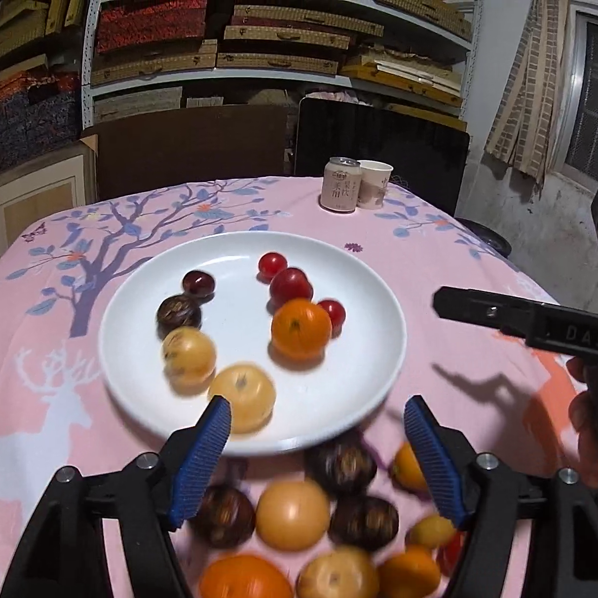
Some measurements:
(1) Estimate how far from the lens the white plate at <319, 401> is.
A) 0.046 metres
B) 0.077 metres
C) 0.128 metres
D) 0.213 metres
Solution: D) 0.213 metres
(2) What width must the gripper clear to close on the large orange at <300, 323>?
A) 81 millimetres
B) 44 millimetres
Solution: B) 44 millimetres
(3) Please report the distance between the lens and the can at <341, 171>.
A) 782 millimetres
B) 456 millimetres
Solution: B) 456 millimetres
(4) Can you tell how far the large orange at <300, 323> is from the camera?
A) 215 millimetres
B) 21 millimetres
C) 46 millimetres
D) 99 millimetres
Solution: A) 215 millimetres
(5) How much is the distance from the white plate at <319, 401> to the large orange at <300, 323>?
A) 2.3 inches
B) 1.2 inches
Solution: A) 2.3 inches
